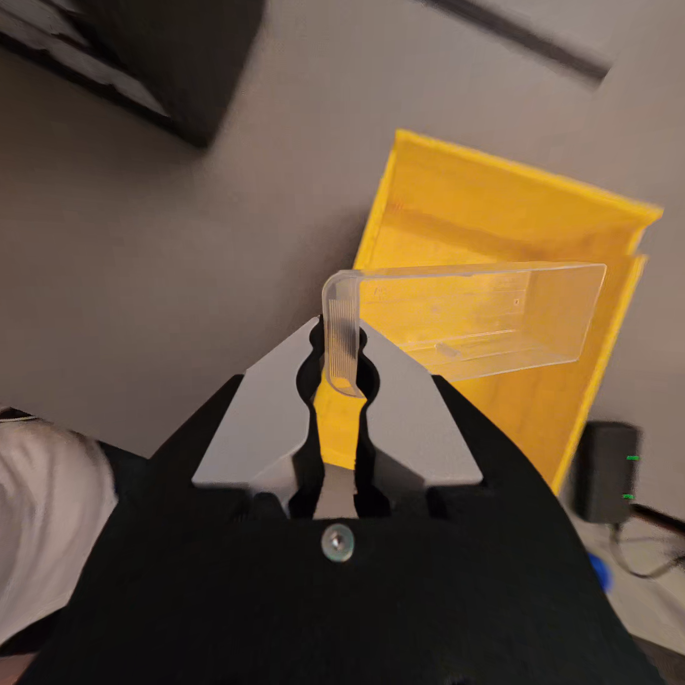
> I want to know how far pixel (96, 331) is from the camera. Roughly is fine.
I'd say 32 centimetres.
> please estimate depth for pixel (229, 331)
Roughly is fine.
33 centimetres from the camera.
> For my depth test, please say which of pixel (76, 482) and pixel (61, 182) is the farther object.
It's pixel (76, 482).
> What's the z-distance of pixel (293, 216) from the camera? Roughly is fine.
31 centimetres.
> Report the depth value at pixel (66, 98). Roughly is fine.
About 30 centimetres.
> camera to pixel (50, 236) distance pls
Roughly is fine.
Looks like 31 centimetres.
> Estimate, in the real 3D scene, the distance from pixel (50, 236) to pixel (229, 331). Roughly is fine.
Roughly 22 centimetres.
